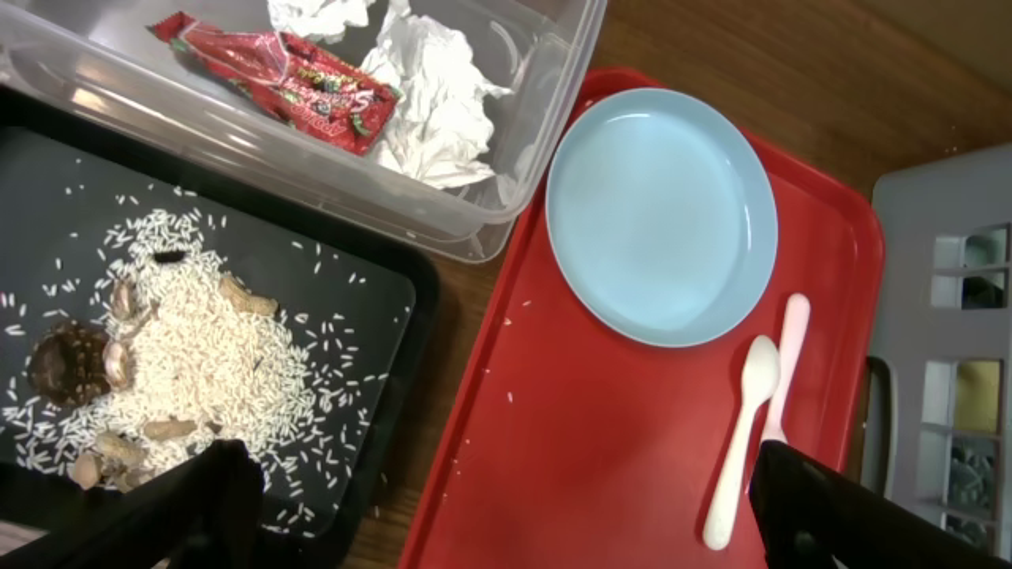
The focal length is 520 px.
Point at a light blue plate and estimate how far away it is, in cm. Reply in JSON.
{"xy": [661, 207], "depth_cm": 38.0}
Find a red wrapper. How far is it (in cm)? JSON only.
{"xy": [304, 86], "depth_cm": 30.1}
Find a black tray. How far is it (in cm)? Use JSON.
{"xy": [48, 136], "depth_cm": 27.9}
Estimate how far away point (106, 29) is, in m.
0.289
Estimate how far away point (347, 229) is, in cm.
29.9
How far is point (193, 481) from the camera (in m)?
0.077
